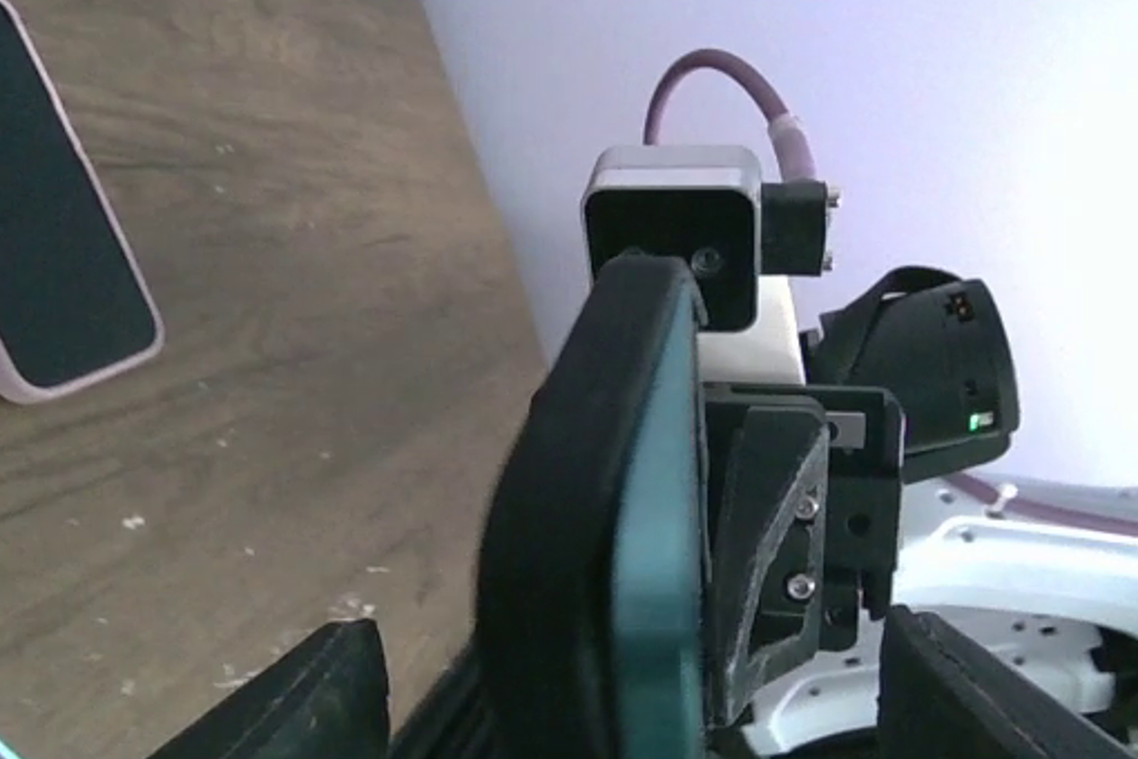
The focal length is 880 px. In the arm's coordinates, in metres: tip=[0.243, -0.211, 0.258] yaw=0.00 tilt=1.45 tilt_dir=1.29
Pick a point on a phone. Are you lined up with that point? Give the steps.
Phone: at (10, 219)
Spot straight below the gripper: left of the picture
Gap right in the picture ≈ -0.014 m (measured parallel to the ground, though from here the point appears right of the landing spot)
Gap up in the picture ≈ 0.214 m
Picture right, in the arm's axes = (cos(yaw), sin(yaw)) = (cos(0.00), sin(0.00)) = (1.000, 0.000)
Picture up, in the arm's axes = (-sin(yaw), cos(yaw)) = (0.000, 1.000)
Move = gap right × picture right + gap up × picture up = -0.014 × (1.000, 0.000) + 0.214 × (0.000, 1.000) = (-0.014, 0.214) m
Goal = tip + move = (0.243, -0.211) + (-0.014, 0.214) = (0.229, 0.003) m
Length of the move = √((-0.014)² + 0.214²) = 0.214 m
Lined up (within 0.02 m)? 0.214 ≥ 0.02, so no
